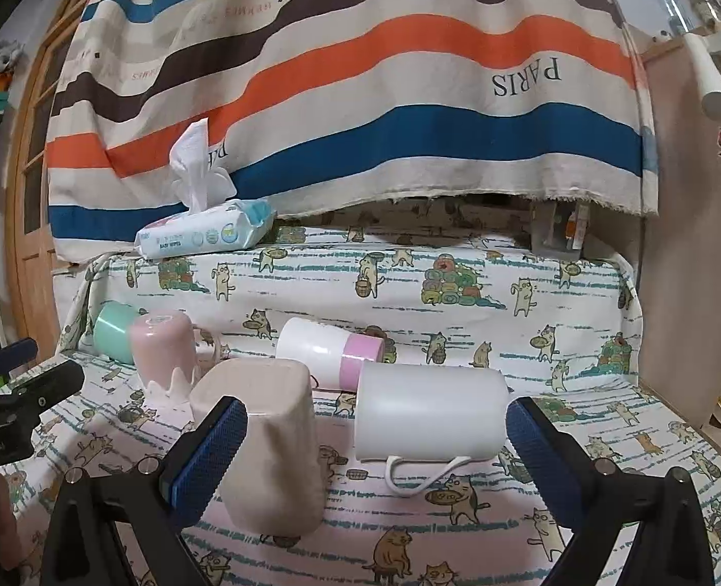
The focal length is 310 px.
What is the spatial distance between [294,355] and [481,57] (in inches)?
17.79

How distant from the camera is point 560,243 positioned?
0.346 m

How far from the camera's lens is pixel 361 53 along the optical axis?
1.098 feet

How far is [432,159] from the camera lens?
327mm

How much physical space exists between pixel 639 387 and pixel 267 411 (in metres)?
0.466

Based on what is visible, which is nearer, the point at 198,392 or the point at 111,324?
the point at 198,392

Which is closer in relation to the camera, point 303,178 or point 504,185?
point 504,185

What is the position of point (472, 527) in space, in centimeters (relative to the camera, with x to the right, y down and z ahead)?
(7.3, 15.6, 15.6)

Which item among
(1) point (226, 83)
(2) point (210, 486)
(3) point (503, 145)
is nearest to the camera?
(2) point (210, 486)

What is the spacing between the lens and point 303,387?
163mm

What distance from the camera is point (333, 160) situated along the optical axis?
0.409 meters

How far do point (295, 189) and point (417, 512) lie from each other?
0.435 meters

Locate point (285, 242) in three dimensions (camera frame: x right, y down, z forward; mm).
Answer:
(-118, -80, 479)

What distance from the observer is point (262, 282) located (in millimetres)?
392

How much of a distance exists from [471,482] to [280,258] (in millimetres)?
332

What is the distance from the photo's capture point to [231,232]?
390 millimetres

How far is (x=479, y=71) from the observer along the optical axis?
31.9 cm

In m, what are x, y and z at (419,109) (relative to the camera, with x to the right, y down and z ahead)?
(0.064, -0.212, 0.312)

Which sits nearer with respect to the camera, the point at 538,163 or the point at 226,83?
the point at 538,163

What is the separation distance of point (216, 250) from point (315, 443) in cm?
32.5

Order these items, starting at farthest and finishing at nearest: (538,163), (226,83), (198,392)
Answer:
(226,83) > (538,163) > (198,392)

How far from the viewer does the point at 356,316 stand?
38.8cm

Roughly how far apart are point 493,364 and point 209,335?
0.410 metres
